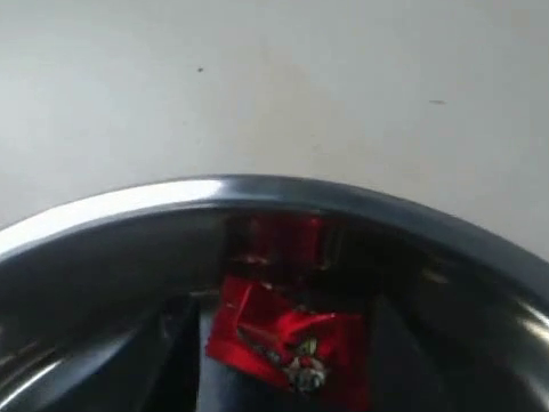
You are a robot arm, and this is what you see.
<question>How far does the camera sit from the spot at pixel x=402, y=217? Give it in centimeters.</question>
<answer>11.7</answer>
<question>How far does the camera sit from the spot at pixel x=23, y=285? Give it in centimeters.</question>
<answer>13.1</answer>
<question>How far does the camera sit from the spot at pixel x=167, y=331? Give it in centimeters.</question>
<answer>9.8</answer>
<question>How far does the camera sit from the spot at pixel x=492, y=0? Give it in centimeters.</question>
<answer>17.8</answer>
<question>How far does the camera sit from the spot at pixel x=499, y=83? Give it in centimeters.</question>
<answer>16.8</answer>
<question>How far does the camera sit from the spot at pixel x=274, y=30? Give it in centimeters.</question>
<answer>18.4</answer>
